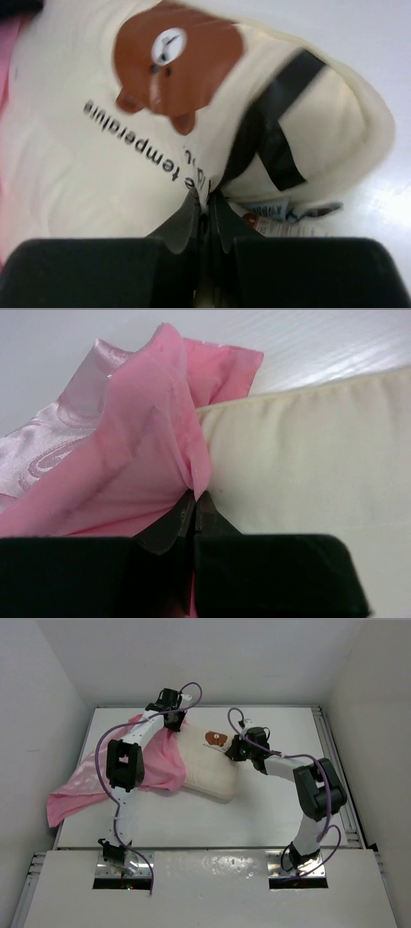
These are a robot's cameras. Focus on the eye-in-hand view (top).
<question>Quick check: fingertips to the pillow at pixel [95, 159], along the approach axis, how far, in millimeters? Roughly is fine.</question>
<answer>89 millimetres</answer>
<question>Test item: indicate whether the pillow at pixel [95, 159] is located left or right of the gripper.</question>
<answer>left</answer>
